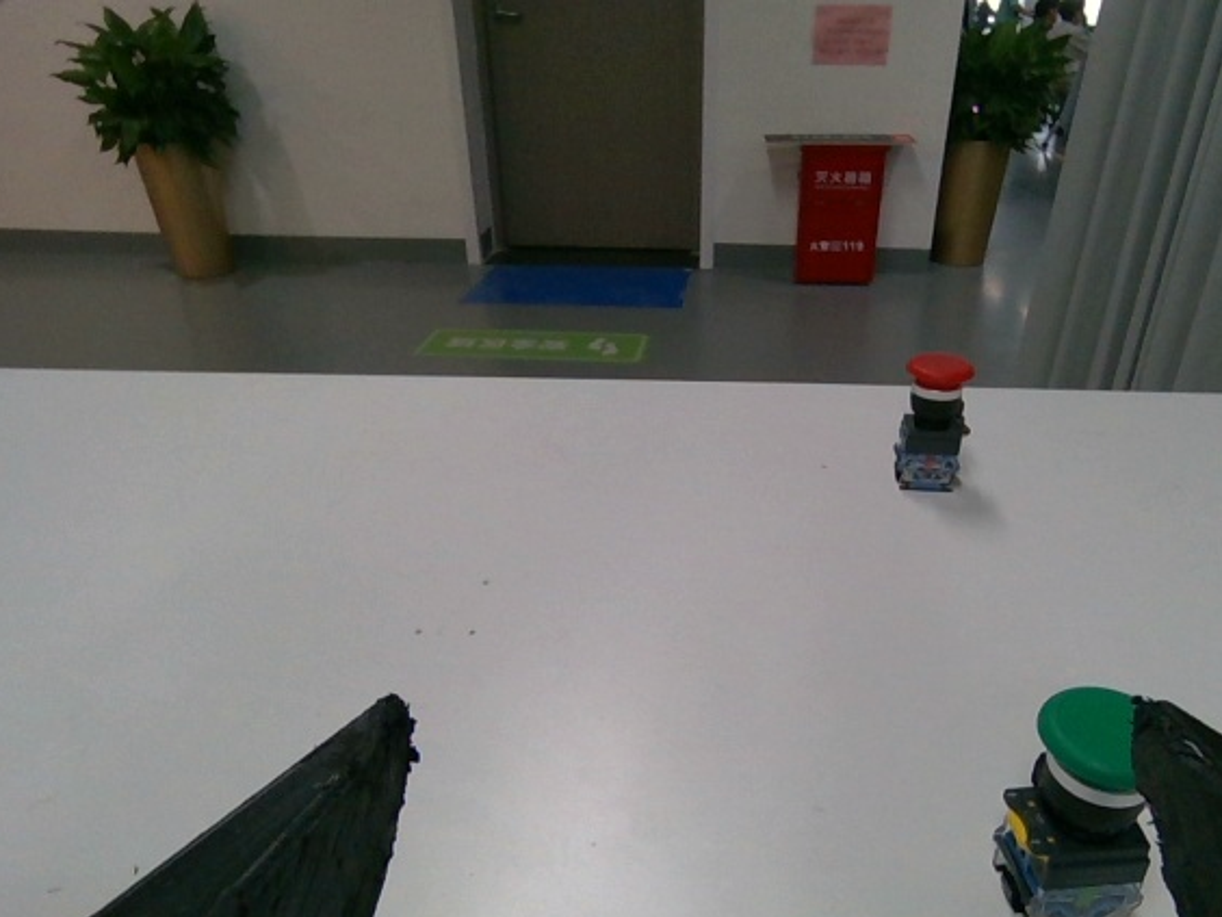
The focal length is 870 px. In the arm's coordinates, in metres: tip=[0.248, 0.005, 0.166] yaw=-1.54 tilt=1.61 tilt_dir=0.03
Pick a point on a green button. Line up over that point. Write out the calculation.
Green button: pixel (1084, 814)
Spot straight below the gripper: below the image
Error right in the image ≈ 0.098 m
Error up in the image ≈ 0.096 m
Image right, in the arm's axes = (cos(yaw), sin(yaw)) = (cos(-1.54), sin(-1.54)) = (0.031, -1.000)
Image up, in the arm's axes = (-sin(yaw), cos(yaw)) = (1.000, 0.031)
Move = error right × image right + error up × image up = 0.098 × (0.031, -1.000) + 0.096 × (1.000, 0.031) = (0.099, -0.095) m
New position = tip + move = (0.248, 0.005) + (0.099, -0.095) = (0.347, -0.090) m
Distance to move = √(0.099² + (-0.095)²) = 0.137 m
Lined up before moving (within 0.02 m)? 0.137 ≥ 0.02, so no
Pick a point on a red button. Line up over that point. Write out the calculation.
Red button: pixel (932, 421)
Spot straight below the gripper: below the image
Error right in the image ≈ 0.127 m
Error up in the image ≈ 0.391 m
Image right, in the arm's axes = (cos(yaw), sin(yaw)) = (cos(-1.54), sin(-1.54)) = (0.031, -1.000)
Image up, in the arm's axes = (-sin(yaw), cos(yaw)) = (1.000, 0.031)
Move = error right × image right + error up × image up = 0.127 × (0.031, -1.000) + 0.391 × (1.000, 0.031) = (0.395, -0.115) m
New position = tip + move = (0.248, 0.005) + (0.395, -0.115) = (0.643, -0.110) m
Distance to move = √(0.395² + (-0.115)²) = 0.411 m
Lined up before moving (within 0.02 m)? 0.411 ≥ 0.02, so no
